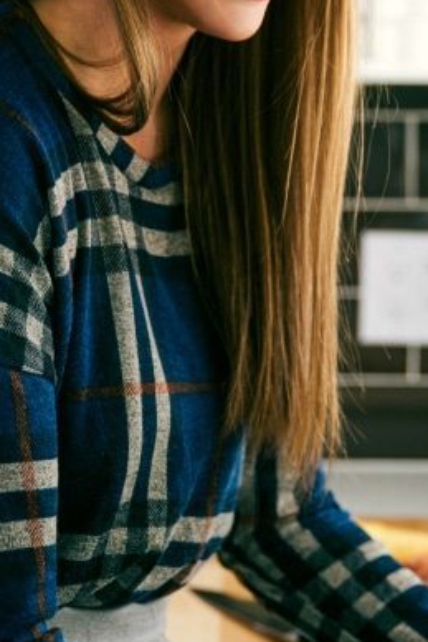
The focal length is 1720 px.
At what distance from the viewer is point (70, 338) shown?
1.05 metres

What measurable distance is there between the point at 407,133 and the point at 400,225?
13 cm

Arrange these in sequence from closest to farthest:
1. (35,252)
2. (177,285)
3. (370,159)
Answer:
1. (35,252)
2. (177,285)
3. (370,159)

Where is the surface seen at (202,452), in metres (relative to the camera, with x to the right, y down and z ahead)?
(-0.01, 0.09, 1.18)

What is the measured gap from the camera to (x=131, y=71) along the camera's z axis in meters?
1.10

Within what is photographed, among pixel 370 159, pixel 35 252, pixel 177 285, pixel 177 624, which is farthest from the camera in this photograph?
pixel 370 159

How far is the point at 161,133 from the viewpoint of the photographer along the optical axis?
122 cm

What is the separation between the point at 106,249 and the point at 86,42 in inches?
5.2

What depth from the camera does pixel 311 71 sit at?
126 centimetres

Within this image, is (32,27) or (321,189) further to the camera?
(321,189)

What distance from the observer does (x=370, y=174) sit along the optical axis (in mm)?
2403

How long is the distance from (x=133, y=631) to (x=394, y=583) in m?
0.22

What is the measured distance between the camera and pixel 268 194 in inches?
50.0

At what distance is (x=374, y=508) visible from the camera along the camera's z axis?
7.31 ft

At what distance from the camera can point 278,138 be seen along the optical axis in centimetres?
127

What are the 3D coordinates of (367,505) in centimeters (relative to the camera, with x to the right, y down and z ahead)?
(20, 24, 224)

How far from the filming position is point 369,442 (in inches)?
96.3

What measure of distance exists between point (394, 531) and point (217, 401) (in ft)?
2.67

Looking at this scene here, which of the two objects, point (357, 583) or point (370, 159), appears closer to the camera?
point (357, 583)

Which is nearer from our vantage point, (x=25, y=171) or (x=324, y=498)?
(x=25, y=171)

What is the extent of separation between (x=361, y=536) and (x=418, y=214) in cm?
111

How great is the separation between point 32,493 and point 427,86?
1.52 meters

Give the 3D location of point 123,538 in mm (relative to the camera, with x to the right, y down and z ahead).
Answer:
(-59, 141, 1121)
